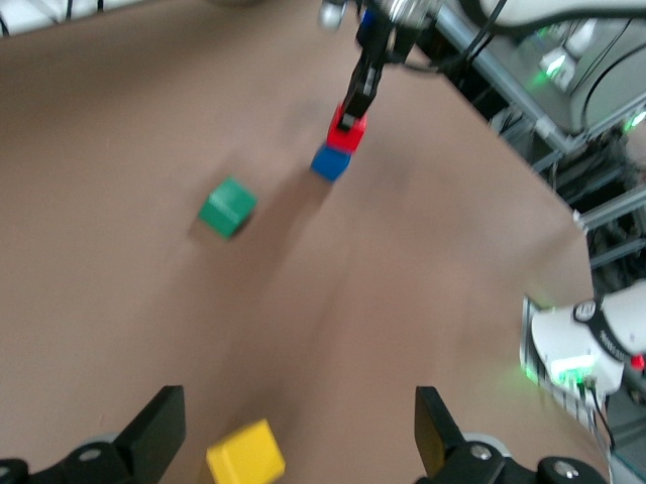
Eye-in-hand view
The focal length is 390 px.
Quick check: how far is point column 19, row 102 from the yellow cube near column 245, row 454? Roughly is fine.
That's roughly 472 mm.
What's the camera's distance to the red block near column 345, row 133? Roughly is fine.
Close to 604 mm.
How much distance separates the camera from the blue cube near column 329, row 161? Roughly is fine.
The depth is 662 mm.
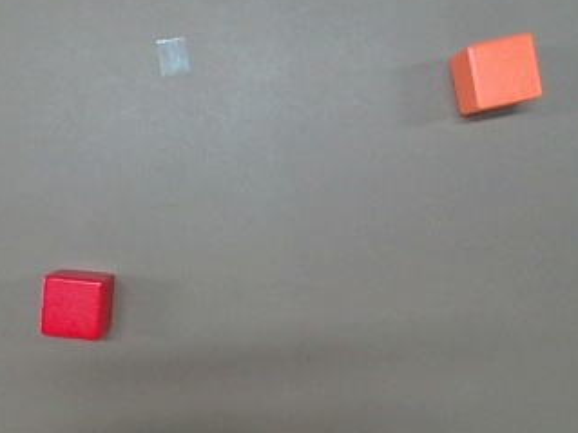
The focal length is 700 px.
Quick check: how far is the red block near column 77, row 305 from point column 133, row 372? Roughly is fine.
That's roughly 91 mm.
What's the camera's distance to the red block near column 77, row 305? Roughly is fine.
Close to 540 mm.
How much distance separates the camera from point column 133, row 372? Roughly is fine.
The depth is 595 mm.
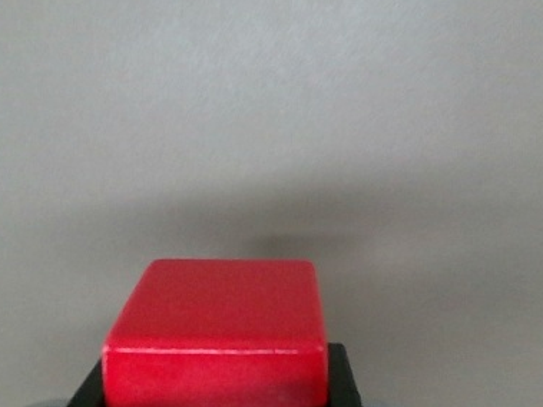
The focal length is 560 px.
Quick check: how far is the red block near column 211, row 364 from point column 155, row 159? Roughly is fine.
That's roughly 161 mm.
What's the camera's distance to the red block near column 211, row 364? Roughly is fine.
Close to 121 mm.
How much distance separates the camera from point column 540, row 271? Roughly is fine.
The depth is 272 mm.
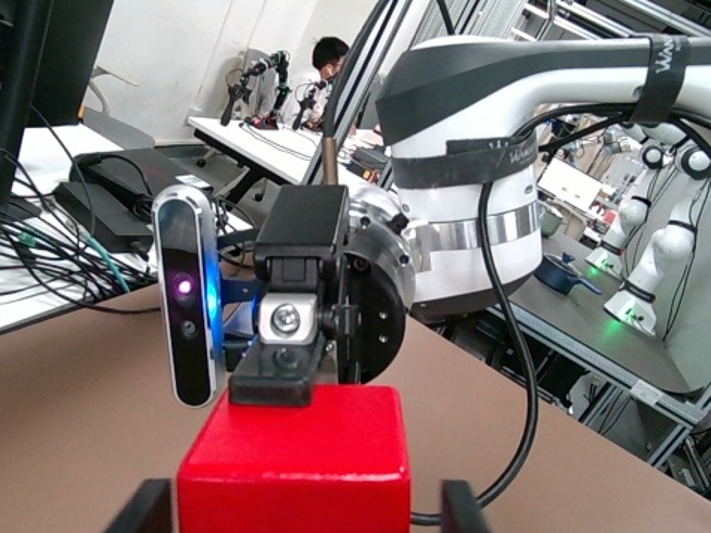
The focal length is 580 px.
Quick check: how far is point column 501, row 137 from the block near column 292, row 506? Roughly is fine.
That's roughly 287 mm.
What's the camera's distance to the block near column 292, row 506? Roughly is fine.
Close to 135 mm.
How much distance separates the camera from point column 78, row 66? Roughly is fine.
The depth is 1036 mm.
